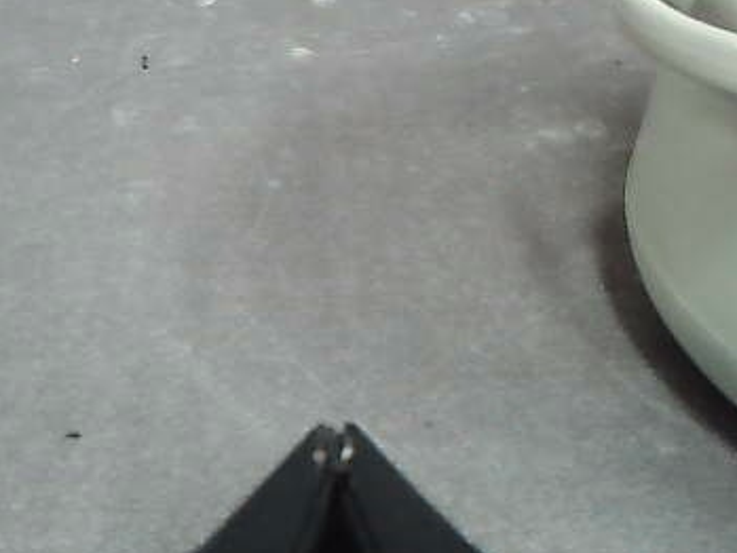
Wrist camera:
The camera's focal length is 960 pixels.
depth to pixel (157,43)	18.8 inches
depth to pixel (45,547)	9.2 inches
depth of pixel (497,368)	11.6 inches
